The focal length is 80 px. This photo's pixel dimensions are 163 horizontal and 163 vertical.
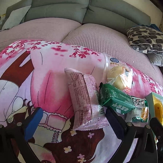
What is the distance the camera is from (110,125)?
0.085 meters

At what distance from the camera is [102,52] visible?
25.8 centimetres

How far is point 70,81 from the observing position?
129mm

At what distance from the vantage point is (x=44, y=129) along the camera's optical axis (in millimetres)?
92

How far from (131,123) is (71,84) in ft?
0.351

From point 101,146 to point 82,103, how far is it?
0.281 feet

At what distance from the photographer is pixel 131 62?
0.881 feet

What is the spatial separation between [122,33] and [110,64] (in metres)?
0.726

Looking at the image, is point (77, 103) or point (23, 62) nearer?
point (77, 103)

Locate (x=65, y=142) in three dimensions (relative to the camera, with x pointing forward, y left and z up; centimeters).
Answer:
(8.8, 2.2, -9.3)

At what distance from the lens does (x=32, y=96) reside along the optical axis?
111 millimetres

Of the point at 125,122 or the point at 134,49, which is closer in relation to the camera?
the point at 125,122

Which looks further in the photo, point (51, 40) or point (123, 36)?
point (123, 36)

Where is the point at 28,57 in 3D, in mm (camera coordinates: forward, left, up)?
(159, 135, 66)

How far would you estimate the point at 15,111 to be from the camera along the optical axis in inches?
3.43

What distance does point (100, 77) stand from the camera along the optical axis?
173 millimetres

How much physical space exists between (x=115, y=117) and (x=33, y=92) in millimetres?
133
